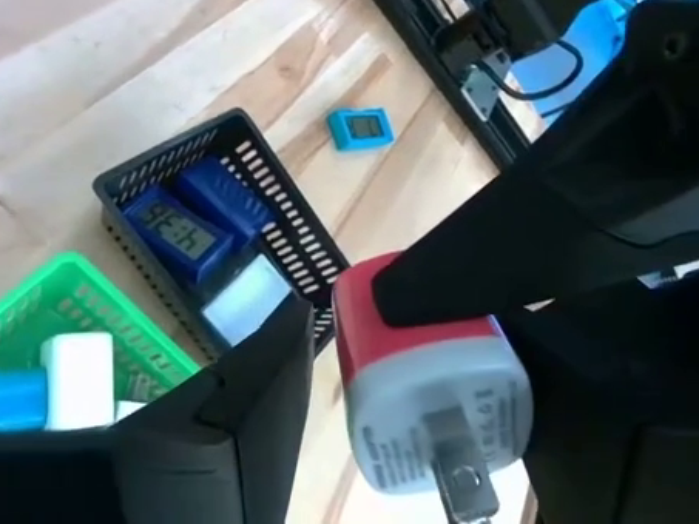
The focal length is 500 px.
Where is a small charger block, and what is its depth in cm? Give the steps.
Location: (360, 128)
Endpoints: (360, 110), (361, 149)
Span in the image = sqrt((361 - 360)^2 + (149 - 110)^2) = 39 px
Real span ≈ 3.7 cm
Distance from the camera = focal length * real span / span in the image = 500 * 3.7 / 39 = 47.4 cm
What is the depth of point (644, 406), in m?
0.06
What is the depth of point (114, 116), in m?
0.32
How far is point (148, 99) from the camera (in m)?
0.34
